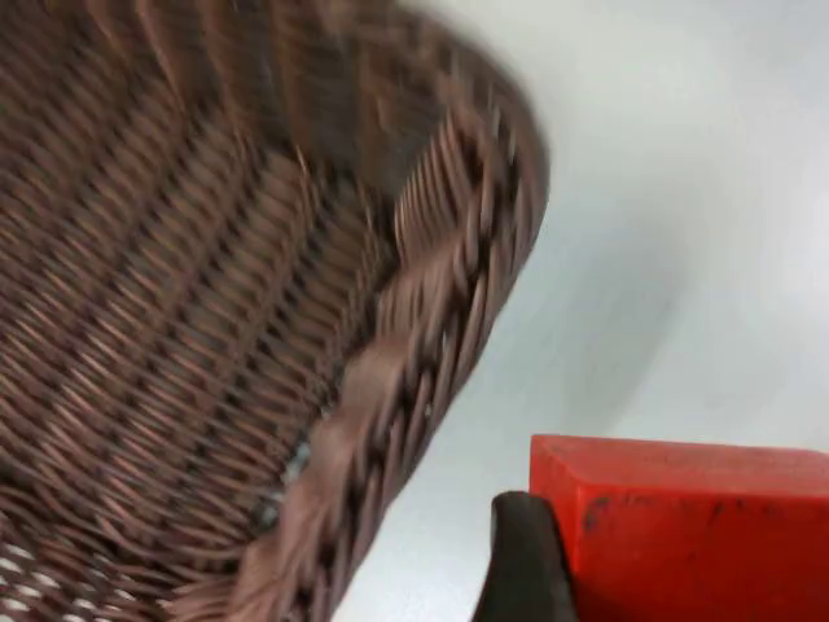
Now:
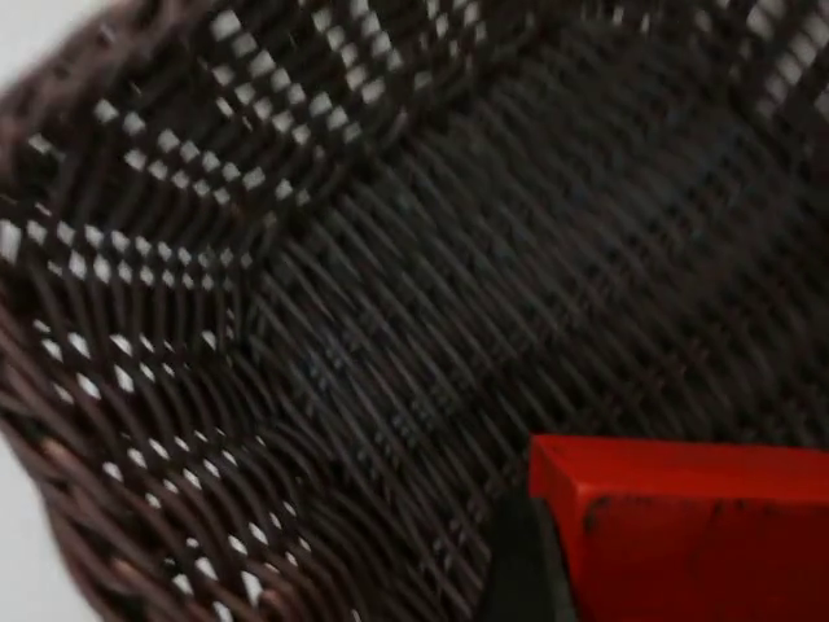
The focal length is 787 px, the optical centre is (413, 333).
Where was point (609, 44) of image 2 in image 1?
out of view
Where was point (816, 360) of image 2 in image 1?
[21, 95]
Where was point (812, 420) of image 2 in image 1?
[31, 134]
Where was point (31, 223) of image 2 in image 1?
out of view
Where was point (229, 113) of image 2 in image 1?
out of view
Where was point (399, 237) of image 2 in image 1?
out of view
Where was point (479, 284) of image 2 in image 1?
out of view
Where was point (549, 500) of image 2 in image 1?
on the gripper
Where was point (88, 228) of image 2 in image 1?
out of view
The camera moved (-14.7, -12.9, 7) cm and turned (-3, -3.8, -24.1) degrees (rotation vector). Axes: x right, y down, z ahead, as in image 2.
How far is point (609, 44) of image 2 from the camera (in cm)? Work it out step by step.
Match in image 1: out of view, so can't triangulate
Estimated depth ~ 18.3 cm
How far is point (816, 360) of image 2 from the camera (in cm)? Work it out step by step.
Match in image 1: (21, 95)
Lens distortion: small
With the camera's turn undone = (21, 95) rotated by (3, 3.8, 24.1) degrees = (213, -72)
Parallax in x = 213 - 816 = -603 px
Pixels from centre = 213 - 413 = -200 px
Depth = (focal length * move right - pixels from centre * move ahead) / parallax = (787 * (-14.7) - (-200) * 7) / (-603) = (-11568.9 - (-1400)) / (-603) = -10168.9 / (-603) = 16.9 cm
